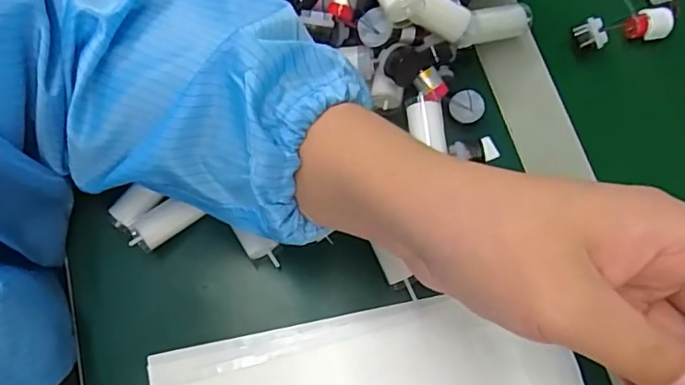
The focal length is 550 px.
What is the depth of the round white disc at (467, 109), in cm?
35.1
